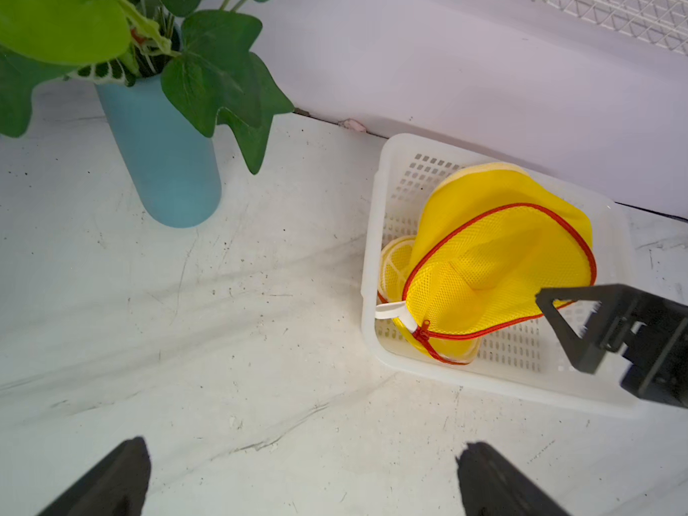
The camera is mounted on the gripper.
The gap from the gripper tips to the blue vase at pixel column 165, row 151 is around 11.1 in.
